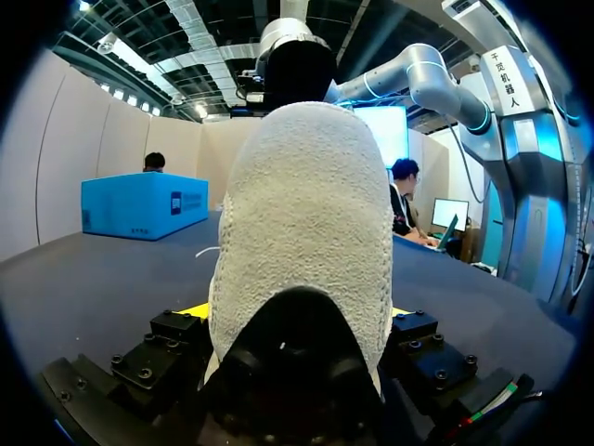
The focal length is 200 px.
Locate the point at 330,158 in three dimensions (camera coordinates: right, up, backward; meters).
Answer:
(0.012, 0.024, -0.065)

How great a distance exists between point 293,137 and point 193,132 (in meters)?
2.95

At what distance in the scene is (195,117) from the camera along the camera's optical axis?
4542mm

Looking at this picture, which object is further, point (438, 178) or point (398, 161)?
point (438, 178)

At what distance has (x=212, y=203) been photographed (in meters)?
2.47

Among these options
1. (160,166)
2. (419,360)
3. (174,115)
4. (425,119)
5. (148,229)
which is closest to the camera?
(419,360)

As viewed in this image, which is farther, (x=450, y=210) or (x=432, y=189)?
(x=432, y=189)

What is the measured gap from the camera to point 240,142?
231.7 cm

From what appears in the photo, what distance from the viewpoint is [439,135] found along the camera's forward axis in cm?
252.8

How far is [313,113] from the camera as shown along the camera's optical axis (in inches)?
2.70

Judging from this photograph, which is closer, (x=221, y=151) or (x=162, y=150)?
(x=162, y=150)

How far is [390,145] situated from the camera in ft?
5.12

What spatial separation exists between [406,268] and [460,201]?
7.529ft

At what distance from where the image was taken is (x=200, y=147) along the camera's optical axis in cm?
240.9

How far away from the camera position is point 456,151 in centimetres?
213.4

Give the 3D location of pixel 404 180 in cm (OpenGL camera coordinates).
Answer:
(84.4, 36.2, -132.7)

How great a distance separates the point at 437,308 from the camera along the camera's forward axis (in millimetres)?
152

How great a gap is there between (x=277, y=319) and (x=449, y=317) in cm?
18.8

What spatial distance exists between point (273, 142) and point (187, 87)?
5840 mm

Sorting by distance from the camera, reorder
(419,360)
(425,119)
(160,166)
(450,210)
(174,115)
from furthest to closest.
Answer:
1. (174,115)
2. (425,119)
3. (450,210)
4. (160,166)
5. (419,360)

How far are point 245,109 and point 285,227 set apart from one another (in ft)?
0.58

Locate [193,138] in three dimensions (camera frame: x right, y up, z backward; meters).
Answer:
(-1.437, 1.250, -2.303)

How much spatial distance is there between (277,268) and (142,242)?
396 millimetres
